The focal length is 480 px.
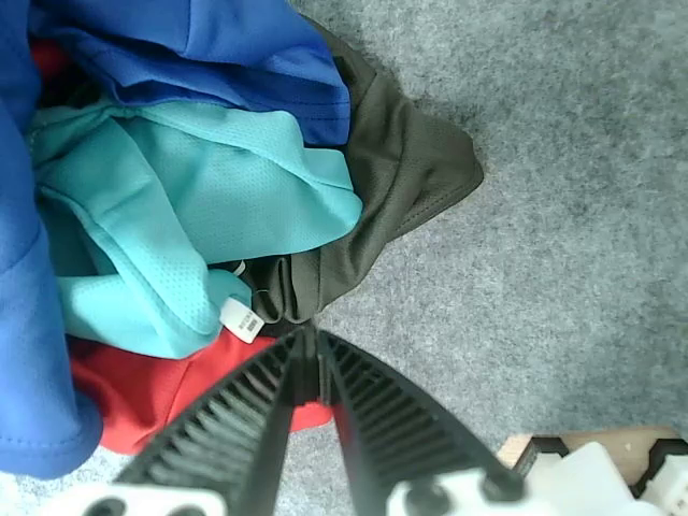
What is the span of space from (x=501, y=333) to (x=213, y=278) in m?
0.139

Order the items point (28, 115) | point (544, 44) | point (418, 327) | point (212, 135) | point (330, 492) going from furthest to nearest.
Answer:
1. point (330, 492)
2. point (418, 327)
3. point (544, 44)
4. point (212, 135)
5. point (28, 115)

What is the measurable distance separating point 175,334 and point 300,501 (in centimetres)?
18.2

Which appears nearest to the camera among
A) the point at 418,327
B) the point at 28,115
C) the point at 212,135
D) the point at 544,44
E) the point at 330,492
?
the point at 28,115

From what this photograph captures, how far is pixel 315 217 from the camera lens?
0.596 feet

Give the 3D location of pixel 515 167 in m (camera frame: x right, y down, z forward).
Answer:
(0.078, -0.041, 0.218)

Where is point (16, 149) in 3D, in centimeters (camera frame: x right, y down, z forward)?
(-8.0, -2.7, 12.0)

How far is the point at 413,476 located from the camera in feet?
0.261

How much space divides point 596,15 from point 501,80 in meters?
0.044

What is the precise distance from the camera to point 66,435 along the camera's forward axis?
0.462 feet

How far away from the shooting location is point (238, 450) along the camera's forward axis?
86 mm

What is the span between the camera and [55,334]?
13.3 centimetres

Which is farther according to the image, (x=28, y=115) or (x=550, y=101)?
(x=550, y=101)

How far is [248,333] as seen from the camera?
163mm

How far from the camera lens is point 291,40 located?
178mm

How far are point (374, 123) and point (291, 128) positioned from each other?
2.29 inches

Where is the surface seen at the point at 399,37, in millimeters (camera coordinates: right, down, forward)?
(26, -100, 219)

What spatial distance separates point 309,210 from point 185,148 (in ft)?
0.154

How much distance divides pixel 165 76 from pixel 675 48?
0.652ft

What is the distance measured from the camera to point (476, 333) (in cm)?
23.3

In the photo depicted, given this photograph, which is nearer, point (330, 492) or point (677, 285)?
point (677, 285)

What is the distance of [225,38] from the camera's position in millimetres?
160

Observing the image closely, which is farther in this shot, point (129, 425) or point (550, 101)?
point (550, 101)
